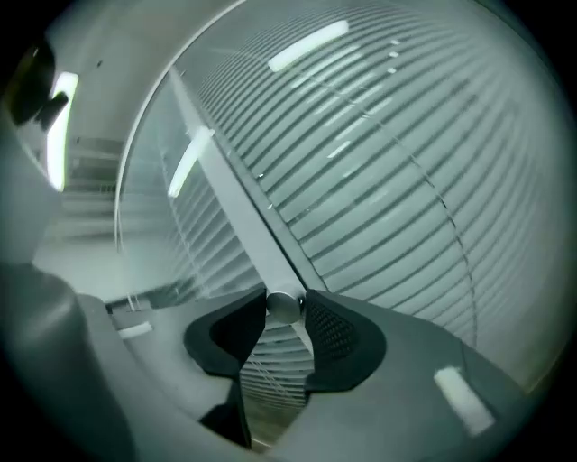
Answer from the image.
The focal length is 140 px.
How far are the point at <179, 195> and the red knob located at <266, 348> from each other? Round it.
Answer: No red knob visible
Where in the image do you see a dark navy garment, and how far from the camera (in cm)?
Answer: Not found
